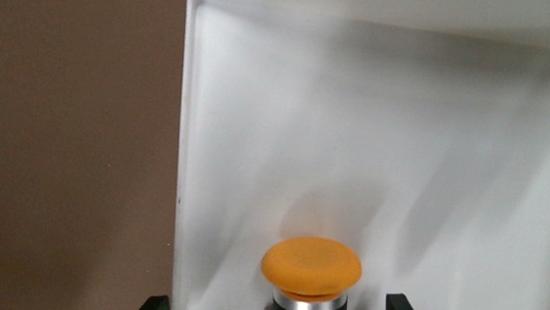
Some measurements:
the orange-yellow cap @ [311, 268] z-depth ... 15 centimeters
